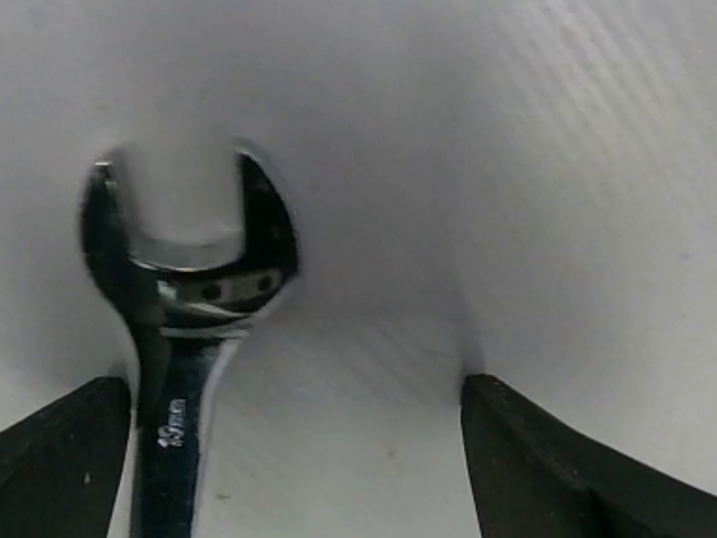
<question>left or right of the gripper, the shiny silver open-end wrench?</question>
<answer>left</answer>
